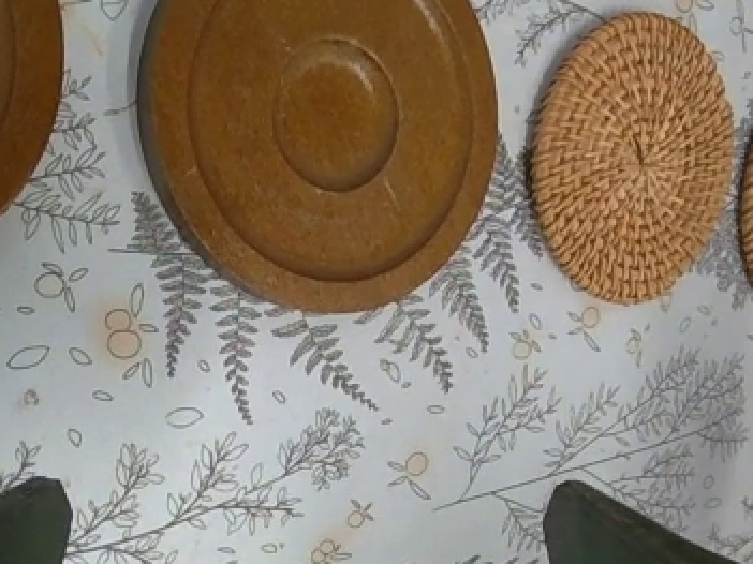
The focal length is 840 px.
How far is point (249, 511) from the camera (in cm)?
24.6
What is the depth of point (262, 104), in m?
0.218
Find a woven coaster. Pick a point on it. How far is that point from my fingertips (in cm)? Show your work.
Where the fingertips would meet: at (304, 498), depth ≈ 14.9 cm
Woven coaster: at (636, 125), depth ≈ 28.8 cm
Forward = object depth − fingertip depth = 28.8 − 14.9 = 13.9 cm
Right of the fingertips ≈ 11.2 cm
Down from the fingertips ≈ -11.2 cm
Total distance = √(forward² + right² + down²) = √(13.9² + 11.2² + (-11.2)²) = 21.1 cm
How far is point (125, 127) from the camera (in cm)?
21.0
